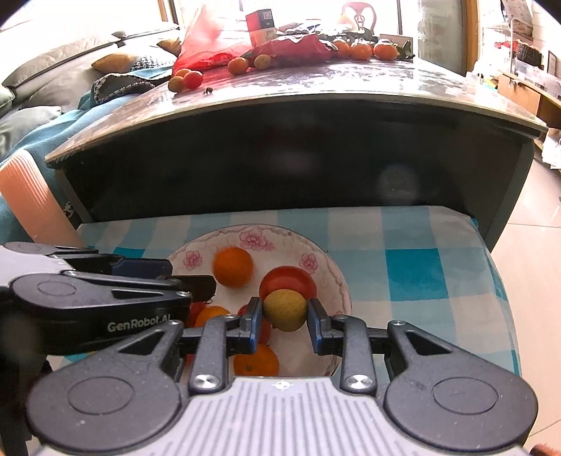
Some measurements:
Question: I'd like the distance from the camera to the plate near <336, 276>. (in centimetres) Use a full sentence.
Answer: The plate near <336, 276> sits 19.5 centimetres from the camera.

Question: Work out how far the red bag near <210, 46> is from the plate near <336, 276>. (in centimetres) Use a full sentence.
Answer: Measured point to point, the red bag near <210, 46> and the plate near <336, 276> are 64.6 centimetres apart.

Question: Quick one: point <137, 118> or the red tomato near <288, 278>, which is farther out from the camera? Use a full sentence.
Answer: When the red tomato near <288, 278> and point <137, 118> are compared by camera distance, the farther is point <137, 118>.

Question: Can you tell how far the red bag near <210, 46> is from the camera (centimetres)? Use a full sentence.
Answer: The range from the camera to the red bag near <210, 46> is 50.2 centimetres.

